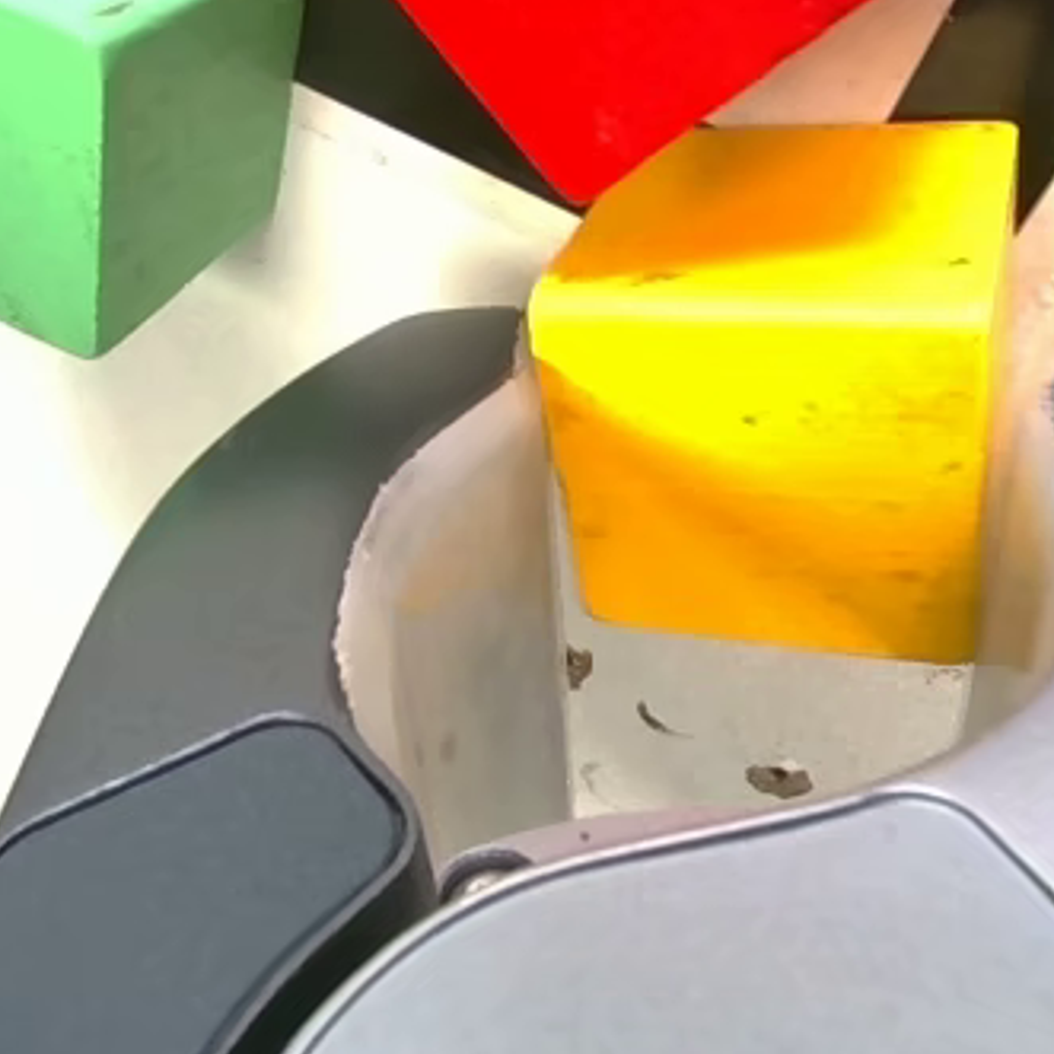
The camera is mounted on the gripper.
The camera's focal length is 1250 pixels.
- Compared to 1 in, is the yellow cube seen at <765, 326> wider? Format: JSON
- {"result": true}
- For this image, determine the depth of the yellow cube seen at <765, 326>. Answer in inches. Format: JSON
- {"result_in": 4.1}
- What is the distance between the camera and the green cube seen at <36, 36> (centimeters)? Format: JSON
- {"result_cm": 11.6}
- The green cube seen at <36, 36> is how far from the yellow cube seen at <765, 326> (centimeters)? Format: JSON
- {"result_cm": 7.3}
